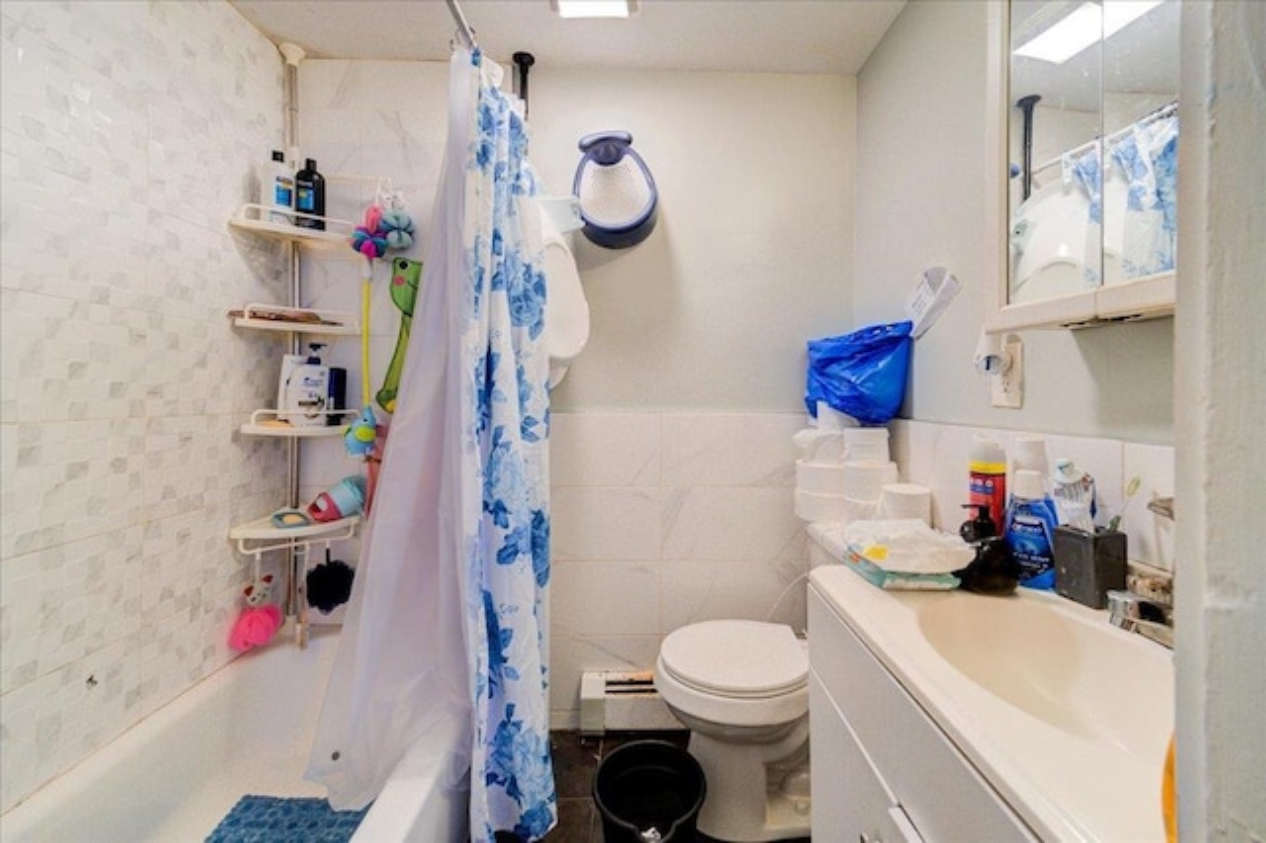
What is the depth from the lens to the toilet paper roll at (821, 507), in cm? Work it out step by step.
Edge pixels: (793, 505), (844, 505)
True size across the view ~ 14.4 cm
Size in the image = 844 - 793 = 51 px
Focal length ~ 510 px
Depth = focal length * true size / size in the image = 510 * 14.4 / 51 = 144.0 cm
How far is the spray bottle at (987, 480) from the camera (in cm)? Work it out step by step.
Edge pixels: (996, 441), (996, 528)
True size across the view ~ 15.7 cm
Size in the image = 528 - 441 = 87 px
Depth = focal length * true size / size in the image = 510 * 15.7 / 87 = 92.0 cm
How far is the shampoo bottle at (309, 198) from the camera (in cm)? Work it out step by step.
Edge pixels: (310, 158), (310, 229)
True size across the view ~ 21.7 cm
Size in the image = 229 - 158 = 71 px
Depth = focal length * true size / size in the image = 510 * 21.7 / 71 = 155.9 cm
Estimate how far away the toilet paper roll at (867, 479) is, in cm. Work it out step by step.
Edge pixels: (842, 479), (897, 479)
True size across the view ~ 14.7 cm
Size in the image = 897 - 842 = 55 px
Depth = focal length * true size / size in the image = 510 * 14.7 / 55 = 136.3 cm
